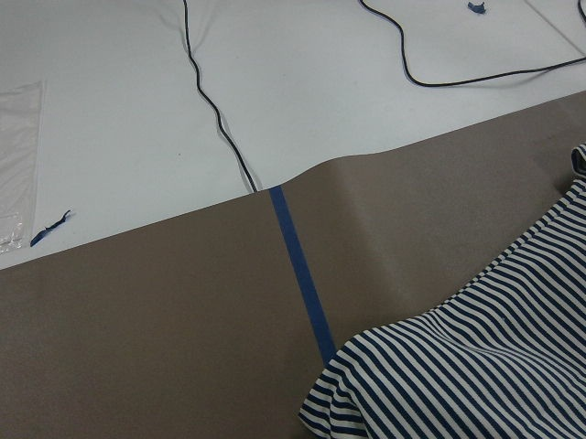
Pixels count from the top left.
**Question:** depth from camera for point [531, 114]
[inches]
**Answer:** It's 13.5in away.

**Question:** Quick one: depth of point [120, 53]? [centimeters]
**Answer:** It's roughly 64.3cm from the lens.

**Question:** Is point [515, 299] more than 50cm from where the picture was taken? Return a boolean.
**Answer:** false

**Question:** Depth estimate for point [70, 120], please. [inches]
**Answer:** Close to 22.8in.

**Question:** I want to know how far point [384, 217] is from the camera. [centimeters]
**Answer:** Roughly 31.2cm from the viewpoint.

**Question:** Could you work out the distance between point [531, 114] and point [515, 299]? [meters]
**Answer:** Approximately 0.170m.

